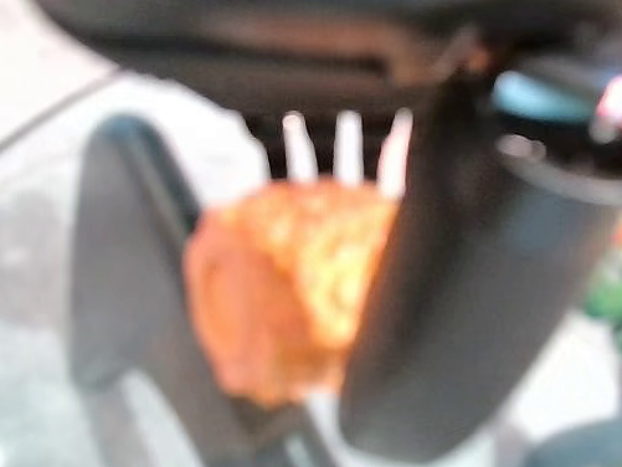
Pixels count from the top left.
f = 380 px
<question>camera to the spot at (417, 83) distance pls
(Unit: cm)</question>
<answer>6cm.</answer>
<question>camera to the spot at (500, 208) distance pls
(Unit: cm)</question>
<answer>4cm.</answer>
<question>camera to the spot at (445, 447) distance pls
(Unit: cm)</question>
<answer>8cm.</answer>
<question>camera to the spot at (332, 122) distance pls
(Unit: cm)</question>
<answer>12cm.</answer>
<question>camera to the spot at (437, 326) distance pls
(Unit: cm)</question>
<answer>6cm.</answer>
<question>camera to the spot at (384, 308) distance pls
(Unit: cm)</question>
<answer>7cm.</answer>
